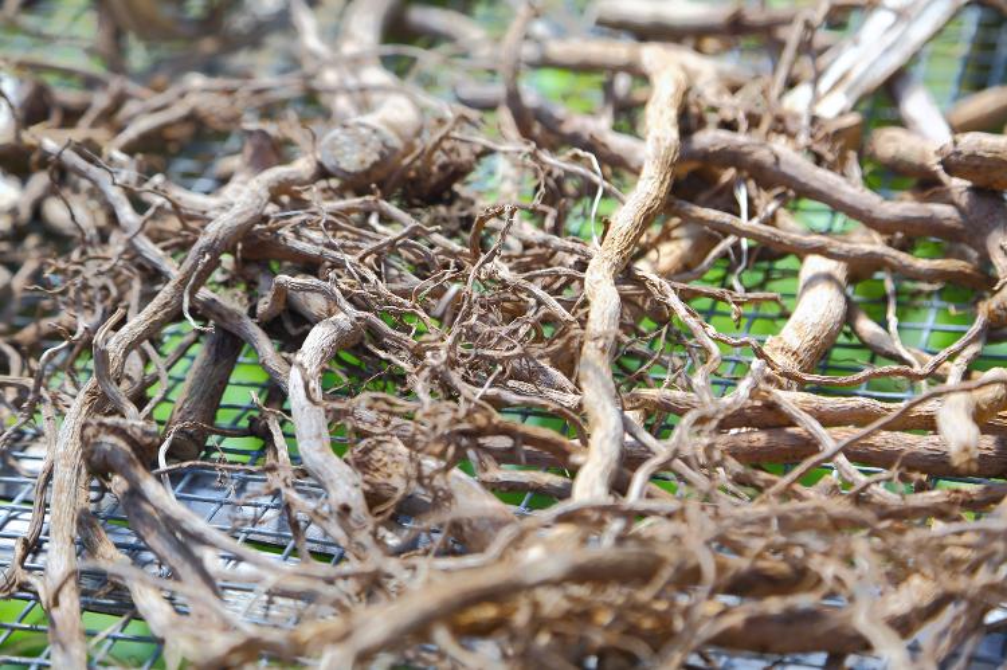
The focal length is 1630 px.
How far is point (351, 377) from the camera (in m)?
0.66
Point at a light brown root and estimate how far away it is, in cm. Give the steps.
Location: (610, 267)
Edges: (578, 497), (666, 58)
Span in pixels = sqrt((666 - 578)**2 + (497 - 58)**2) = 448 px
True span ~ 17.0 cm
Depth = focal length * true span / span in pixels = 1630 * 17.0 / 448 = 61.9 cm
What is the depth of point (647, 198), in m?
0.66
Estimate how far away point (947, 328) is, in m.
0.69
